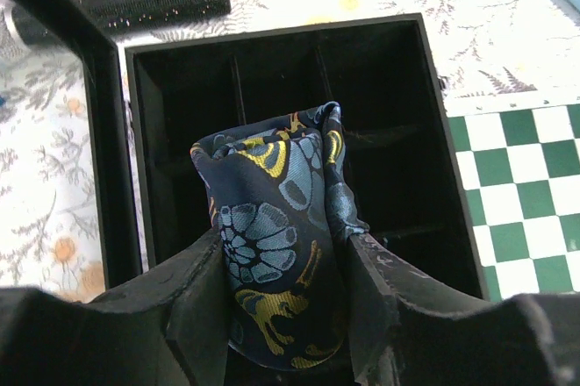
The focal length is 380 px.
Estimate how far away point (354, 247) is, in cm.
11.3
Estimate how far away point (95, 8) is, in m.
0.33
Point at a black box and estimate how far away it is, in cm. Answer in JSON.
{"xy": [217, 83], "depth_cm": 35.0}
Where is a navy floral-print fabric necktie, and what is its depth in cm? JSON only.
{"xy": [268, 162], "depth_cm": 11.1}
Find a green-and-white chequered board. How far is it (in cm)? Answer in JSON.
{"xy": [562, 164], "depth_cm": 37.9}
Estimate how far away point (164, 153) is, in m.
0.33
